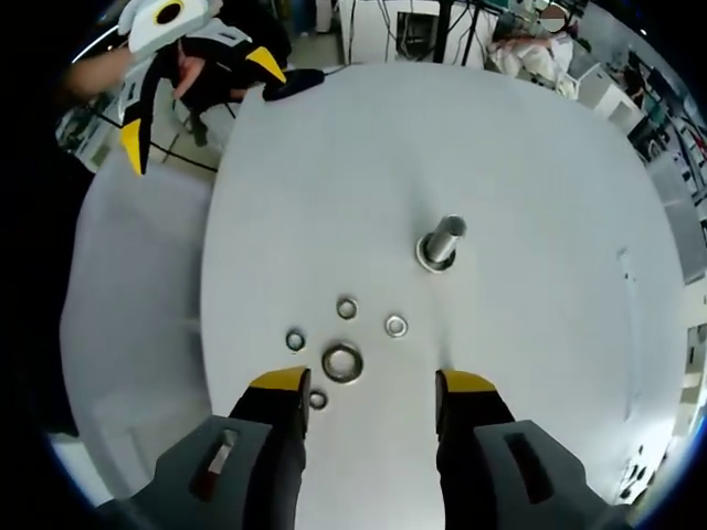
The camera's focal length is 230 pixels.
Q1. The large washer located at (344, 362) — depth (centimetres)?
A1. Around 18.4 cm.

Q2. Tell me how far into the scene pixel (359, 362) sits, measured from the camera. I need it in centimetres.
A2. Around 18.3 cm.

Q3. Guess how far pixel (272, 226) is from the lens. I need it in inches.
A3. Close to 8.8 in.

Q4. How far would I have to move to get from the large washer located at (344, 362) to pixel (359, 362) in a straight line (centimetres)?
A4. Around 1.3 cm.

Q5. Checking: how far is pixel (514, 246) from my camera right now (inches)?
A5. About 8.0 in from the camera.

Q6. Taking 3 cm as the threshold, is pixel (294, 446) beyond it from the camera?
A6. Yes

